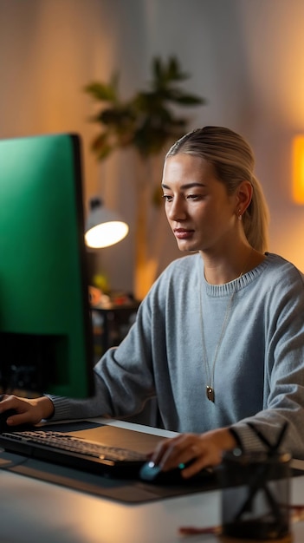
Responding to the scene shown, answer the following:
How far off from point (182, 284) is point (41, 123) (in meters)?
3.68

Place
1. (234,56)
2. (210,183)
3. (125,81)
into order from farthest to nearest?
1. (125,81)
2. (234,56)
3. (210,183)

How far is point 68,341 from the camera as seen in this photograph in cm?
119

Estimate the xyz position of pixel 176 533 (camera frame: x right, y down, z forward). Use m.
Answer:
(0.03, 0.34, 1.08)

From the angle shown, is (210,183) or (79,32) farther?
(79,32)

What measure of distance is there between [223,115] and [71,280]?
3.74 metres

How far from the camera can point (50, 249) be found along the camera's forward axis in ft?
3.87

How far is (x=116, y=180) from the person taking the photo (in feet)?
18.6

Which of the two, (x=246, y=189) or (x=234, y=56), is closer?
(x=246, y=189)

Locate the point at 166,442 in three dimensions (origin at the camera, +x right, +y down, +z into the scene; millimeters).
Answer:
(23, 263, 1291)

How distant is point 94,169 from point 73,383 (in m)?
4.70

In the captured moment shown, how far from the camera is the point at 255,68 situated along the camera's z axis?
451 centimetres

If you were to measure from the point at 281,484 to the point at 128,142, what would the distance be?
4.24 m

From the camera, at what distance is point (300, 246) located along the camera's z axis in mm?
4254

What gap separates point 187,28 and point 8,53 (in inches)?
45.4

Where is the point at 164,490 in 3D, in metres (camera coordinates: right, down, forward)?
(0.02, 0.33, 1.27)

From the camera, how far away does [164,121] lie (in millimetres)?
4938

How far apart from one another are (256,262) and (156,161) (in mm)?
3390

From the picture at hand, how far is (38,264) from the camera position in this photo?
1199mm

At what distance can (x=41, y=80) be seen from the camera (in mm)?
5473

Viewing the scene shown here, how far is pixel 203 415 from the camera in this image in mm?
1913

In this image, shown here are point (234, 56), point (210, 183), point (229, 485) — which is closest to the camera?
point (229, 485)

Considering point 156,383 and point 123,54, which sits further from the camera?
point 123,54
